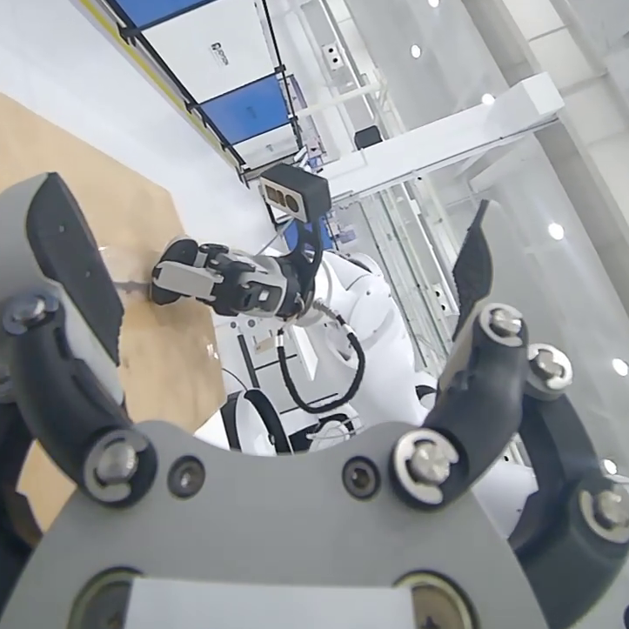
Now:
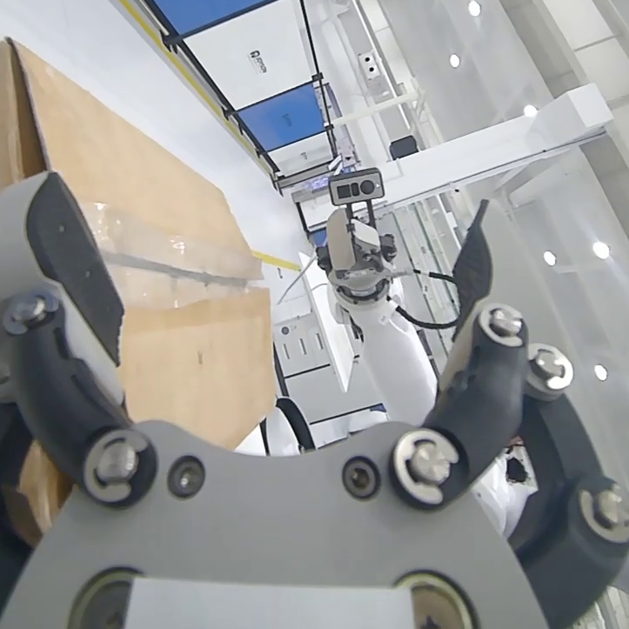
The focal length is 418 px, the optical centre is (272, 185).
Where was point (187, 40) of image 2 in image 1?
[145, 32]
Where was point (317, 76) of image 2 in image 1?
[280, 68]
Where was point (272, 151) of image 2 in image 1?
[237, 144]
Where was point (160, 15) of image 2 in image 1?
[117, 7]
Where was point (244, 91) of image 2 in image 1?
[207, 84]
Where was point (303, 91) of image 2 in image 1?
[266, 83]
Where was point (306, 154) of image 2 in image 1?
[272, 146]
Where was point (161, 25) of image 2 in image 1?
[118, 18]
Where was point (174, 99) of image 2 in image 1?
[135, 93]
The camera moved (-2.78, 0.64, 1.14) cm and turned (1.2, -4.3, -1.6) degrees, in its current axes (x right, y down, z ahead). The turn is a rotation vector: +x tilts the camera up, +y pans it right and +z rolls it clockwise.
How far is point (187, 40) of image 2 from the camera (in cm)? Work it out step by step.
Match in image 1: (145, 32)
Lens distortion: small
Corrected for the turn = (145, 32) rotated by (-1.2, 4.3, 1.6) degrees = (183, 42)
Disparity in x = 183 - 187 = -4 px, too small to triangulate
Depth ≈ 340.4 cm
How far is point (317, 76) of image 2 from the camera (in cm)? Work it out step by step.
Match in image 1: (280, 68)
Lens distortion: small
Corrected for the turn = (280, 68) rotated by (-1.2, 4.3, 1.6) degrees = (314, 78)
Disparity in x = 314 - 317 = -3 px, too small to triangulate
Depth ≈ 444.8 cm
